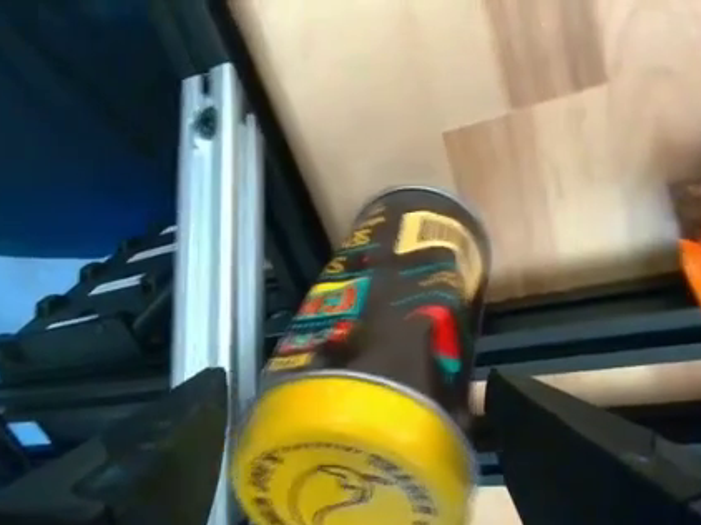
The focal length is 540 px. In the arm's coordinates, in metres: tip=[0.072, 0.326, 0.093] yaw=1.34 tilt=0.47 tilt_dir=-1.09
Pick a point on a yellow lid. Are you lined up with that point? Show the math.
Yellow lid: pixel (352, 464)
Spot straight below the gripper: (370, 390)
Gap right in the picture ~ 0.003 m
Gap up in the picture ~ 0.001 m
Picture right, in the arm's axes = (cos(yaw), sin(yaw)) = (cos(1.34), sin(1.34)) = (0.229, 0.973)
Picture up, in the arm's axes = (-sin(yaw), cos(yaw)) = (-0.973, 0.229)
Move = gap right * picture right + gap up * picture up = 0.003 * (0.229, 0.973) + 0.001 * (-0.973, 0.229) = (0.000, 0.003) m
Target = tip + move = (0.072, 0.326) + (0.000, 0.003) = (0.072, 0.329) m
Distance to move = sqrt(0.000**2 + 0.003**2) = 0.003 m
Lined up (within 0.02 m)? 0.003 < 0.02, so yes
